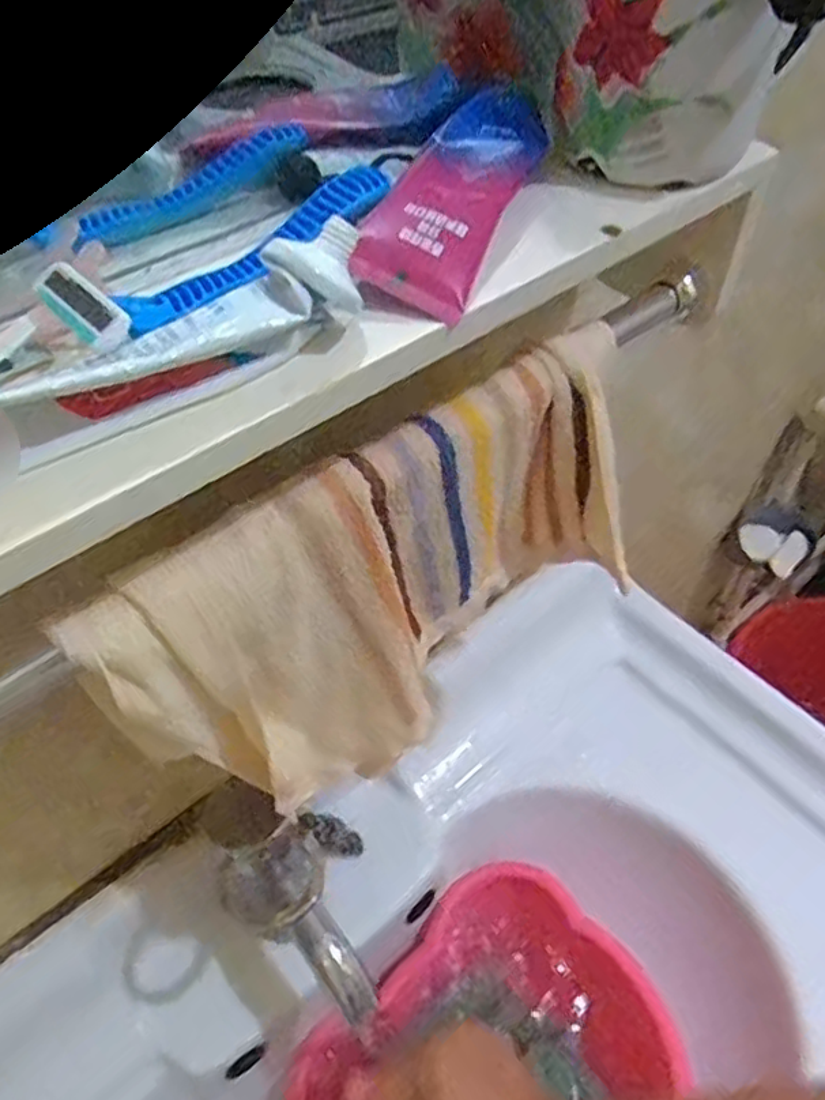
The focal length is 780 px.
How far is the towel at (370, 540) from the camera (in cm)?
38.6
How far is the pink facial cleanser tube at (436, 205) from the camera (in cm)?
31.6
